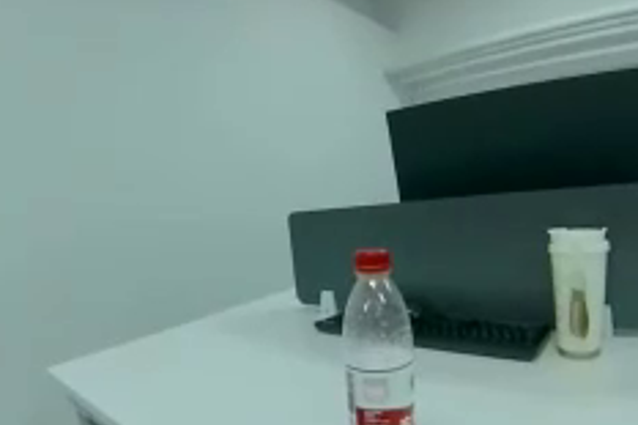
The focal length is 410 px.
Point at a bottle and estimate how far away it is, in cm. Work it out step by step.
Location: (379, 324)
Opposite edges: (343, 353), (412, 353)
Span in pixels = 412 - 343 = 69 px
Real span: about 6.1 cm
Depth = focal length * real span / span in pixels = 410 * 6.1 / 69 = 36.2 cm
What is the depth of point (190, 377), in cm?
70.6
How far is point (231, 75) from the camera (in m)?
2.048
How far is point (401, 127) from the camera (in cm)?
93.0
